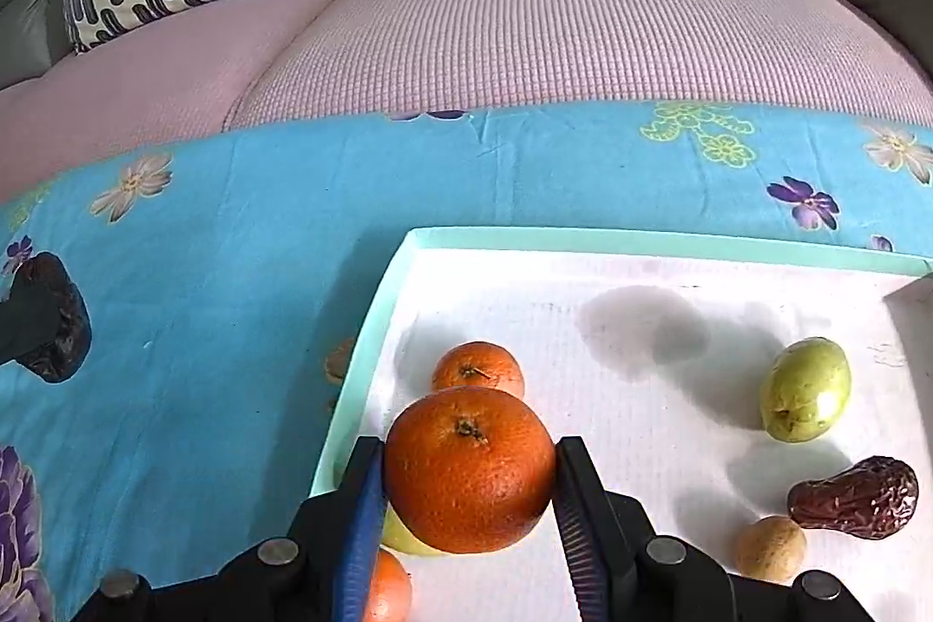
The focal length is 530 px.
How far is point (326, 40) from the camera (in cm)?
49.7
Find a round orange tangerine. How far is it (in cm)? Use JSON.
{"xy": [469, 472], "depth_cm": 10.0}
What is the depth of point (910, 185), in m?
0.266
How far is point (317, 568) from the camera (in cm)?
7.5
